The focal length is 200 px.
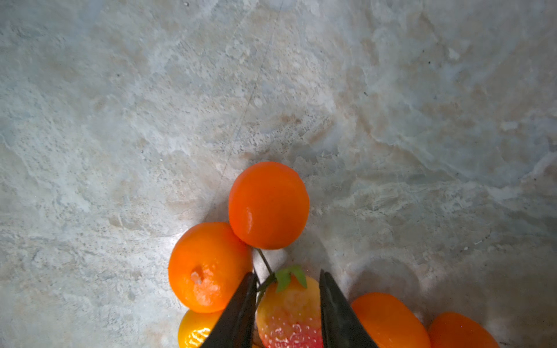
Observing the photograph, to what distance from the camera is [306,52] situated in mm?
119

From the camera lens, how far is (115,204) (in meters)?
0.123

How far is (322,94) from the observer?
120mm

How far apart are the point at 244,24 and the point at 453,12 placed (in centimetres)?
12.7

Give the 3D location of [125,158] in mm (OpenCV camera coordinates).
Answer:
(-100, -8, 122)

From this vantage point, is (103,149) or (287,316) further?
(103,149)

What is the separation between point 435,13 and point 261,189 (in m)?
0.144

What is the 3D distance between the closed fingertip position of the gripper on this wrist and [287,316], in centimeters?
1.6

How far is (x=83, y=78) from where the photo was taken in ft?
0.392

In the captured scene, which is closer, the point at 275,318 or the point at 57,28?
the point at 275,318

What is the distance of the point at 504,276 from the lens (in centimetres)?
12.5

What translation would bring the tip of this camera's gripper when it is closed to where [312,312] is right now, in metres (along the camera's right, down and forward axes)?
(0.014, 0.014, 0.001)

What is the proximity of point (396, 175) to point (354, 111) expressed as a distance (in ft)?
0.149

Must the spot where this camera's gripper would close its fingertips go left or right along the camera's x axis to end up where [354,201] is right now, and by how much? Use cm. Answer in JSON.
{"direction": "right", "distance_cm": 4.4}

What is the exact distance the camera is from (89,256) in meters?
0.124

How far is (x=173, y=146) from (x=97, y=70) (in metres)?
0.063

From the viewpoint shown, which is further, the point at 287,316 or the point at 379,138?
the point at 379,138

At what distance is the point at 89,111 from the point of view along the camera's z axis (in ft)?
0.395

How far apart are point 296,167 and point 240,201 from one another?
43mm

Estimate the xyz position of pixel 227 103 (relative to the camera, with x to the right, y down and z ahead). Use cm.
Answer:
(-3.6, -3.9, 12.0)

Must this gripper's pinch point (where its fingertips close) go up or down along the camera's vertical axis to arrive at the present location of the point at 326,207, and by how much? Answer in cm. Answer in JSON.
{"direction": "up", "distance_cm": 2.9}

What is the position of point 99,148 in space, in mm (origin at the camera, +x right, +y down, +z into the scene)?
(-116, -14, 121)

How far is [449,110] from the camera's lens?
12.1 cm

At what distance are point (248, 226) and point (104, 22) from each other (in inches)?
5.70

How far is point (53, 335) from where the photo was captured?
12.6 cm
